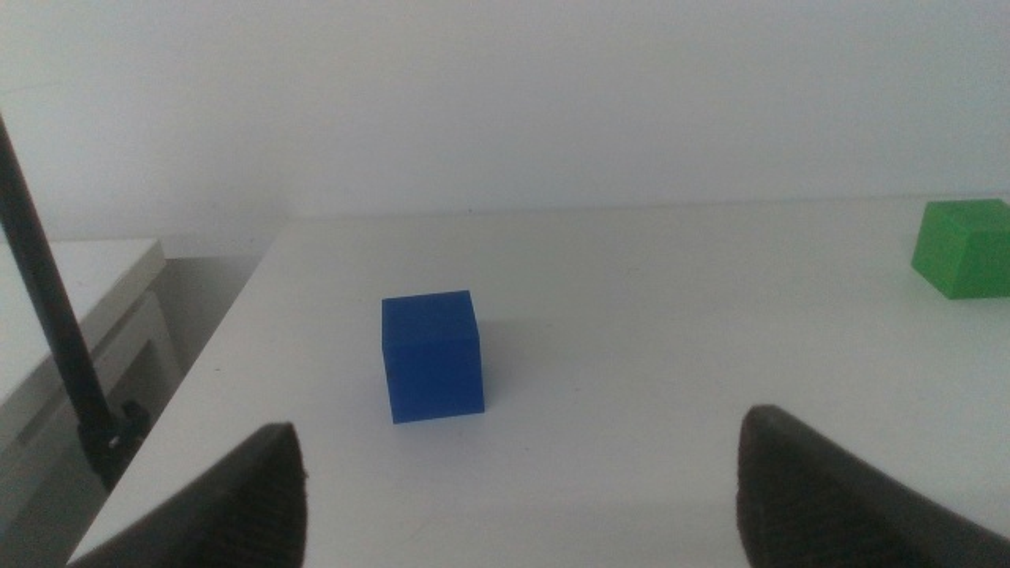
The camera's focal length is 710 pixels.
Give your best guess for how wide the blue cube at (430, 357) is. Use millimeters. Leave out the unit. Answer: 49
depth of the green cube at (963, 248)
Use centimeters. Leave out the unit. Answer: 45.6
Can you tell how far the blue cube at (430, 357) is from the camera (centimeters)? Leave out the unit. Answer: 36.1
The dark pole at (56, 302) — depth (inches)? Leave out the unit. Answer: 17.0
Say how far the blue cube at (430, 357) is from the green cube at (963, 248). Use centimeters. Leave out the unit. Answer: 34.7
